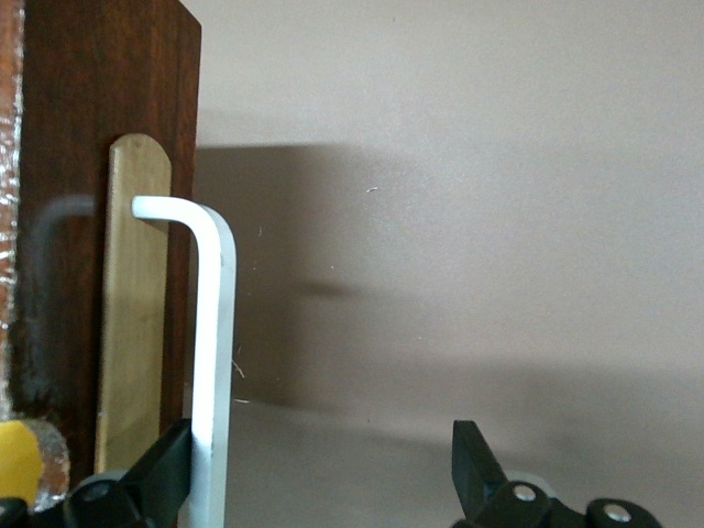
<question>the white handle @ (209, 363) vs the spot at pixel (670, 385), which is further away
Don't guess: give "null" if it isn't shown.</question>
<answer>Given the white handle @ (209, 363) and the spot at pixel (670, 385), the farther one from the lens is the spot at pixel (670, 385).</answer>
